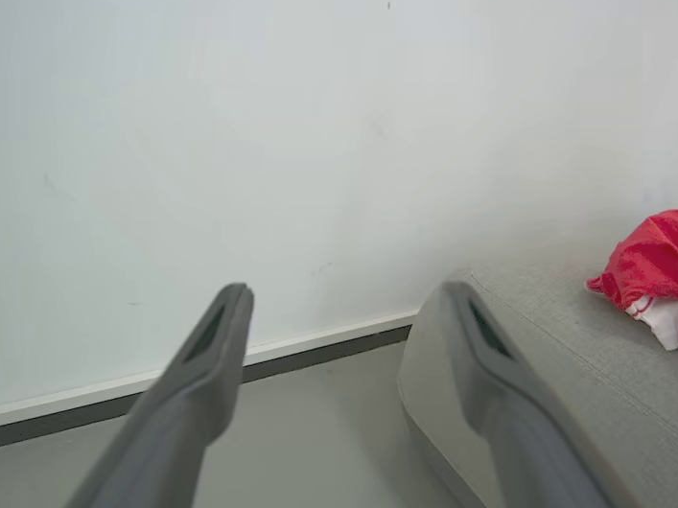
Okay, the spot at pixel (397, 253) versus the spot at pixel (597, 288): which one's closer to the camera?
The spot at pixel (597, 288) is the nearer one.
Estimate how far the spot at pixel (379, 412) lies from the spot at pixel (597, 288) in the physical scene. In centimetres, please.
About 42.7 centimeters apart.
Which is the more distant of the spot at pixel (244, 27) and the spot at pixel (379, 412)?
the spot at pixel (379, 412)
